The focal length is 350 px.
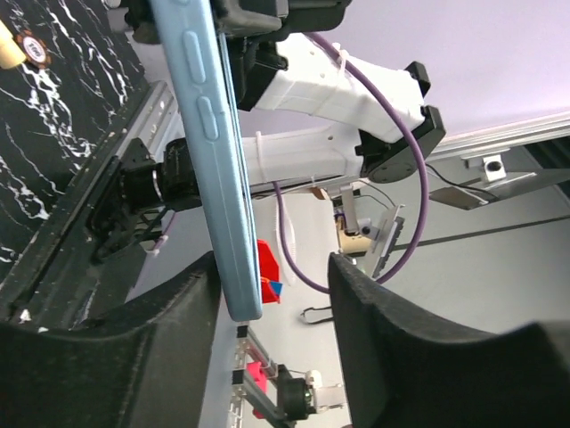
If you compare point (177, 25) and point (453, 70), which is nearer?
point (177, 25)

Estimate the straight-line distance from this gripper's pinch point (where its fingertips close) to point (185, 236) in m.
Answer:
0.542

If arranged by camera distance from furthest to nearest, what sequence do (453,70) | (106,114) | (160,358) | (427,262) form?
(427,262) → (453,70) → (106,114) → (160,358)

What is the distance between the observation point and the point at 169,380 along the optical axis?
76 mm

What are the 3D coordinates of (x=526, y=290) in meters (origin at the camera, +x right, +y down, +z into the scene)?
(1.782, 0.526, 2.473)

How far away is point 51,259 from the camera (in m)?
0.363

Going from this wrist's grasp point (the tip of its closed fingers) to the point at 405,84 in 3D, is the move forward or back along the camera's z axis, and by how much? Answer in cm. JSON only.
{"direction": "forward", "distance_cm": 21.5}

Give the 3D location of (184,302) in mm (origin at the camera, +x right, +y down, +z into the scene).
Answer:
(-24, 22, 90)

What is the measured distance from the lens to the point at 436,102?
0.708 m

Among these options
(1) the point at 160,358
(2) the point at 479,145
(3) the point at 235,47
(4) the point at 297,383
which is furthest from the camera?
(4) the point at 297,383

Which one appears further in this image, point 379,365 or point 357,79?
point 357,79

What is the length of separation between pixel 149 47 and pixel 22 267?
45.5cm

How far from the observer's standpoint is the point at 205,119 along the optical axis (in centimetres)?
8.6

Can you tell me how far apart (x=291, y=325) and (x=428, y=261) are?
4.019ft

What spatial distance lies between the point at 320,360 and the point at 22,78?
218.0 cm

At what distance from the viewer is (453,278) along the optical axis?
2.629 meters

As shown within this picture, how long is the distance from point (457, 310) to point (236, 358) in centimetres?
220.1

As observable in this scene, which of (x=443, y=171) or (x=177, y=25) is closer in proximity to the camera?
(x=177, y=25)

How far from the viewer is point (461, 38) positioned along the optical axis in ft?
2.002

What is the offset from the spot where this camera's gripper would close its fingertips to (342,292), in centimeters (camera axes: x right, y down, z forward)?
(2.3, 0.6, -3.6)

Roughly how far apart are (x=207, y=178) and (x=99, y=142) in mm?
447

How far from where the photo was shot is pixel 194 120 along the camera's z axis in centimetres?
8.6

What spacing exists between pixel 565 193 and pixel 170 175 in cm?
353.7

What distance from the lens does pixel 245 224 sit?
0.106m

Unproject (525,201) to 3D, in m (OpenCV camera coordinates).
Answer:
(2.085, -0.126, 2.916)

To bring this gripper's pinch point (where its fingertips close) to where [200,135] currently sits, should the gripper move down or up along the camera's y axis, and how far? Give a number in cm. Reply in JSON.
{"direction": "up", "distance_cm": 3.9}

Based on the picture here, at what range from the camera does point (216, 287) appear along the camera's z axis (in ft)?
0.425
